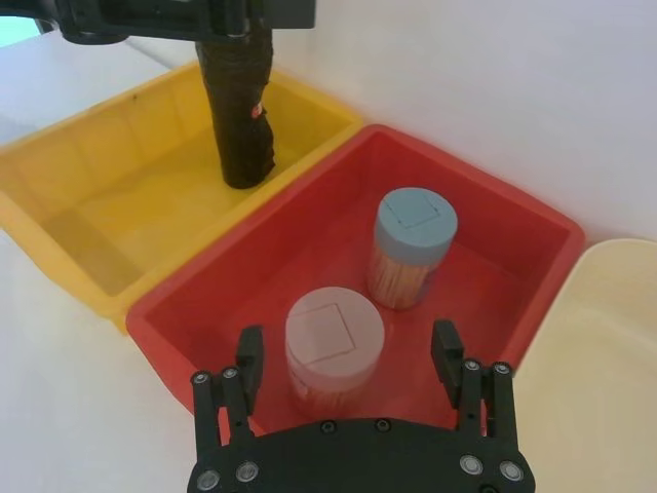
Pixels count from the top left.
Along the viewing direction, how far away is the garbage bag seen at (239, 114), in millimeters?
Approx. 309 millimeters.

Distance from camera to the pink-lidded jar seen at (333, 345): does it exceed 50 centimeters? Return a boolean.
False

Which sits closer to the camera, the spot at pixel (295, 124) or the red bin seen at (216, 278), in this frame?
The red bin seen at (216, 278).

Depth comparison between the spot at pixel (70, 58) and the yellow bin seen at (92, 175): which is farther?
The spot at pixel (70, 58).

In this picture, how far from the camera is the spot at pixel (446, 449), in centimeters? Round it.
Approx. 10 centimeters.

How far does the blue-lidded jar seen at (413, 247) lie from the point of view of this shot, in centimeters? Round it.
Approx. 24 centimeters.

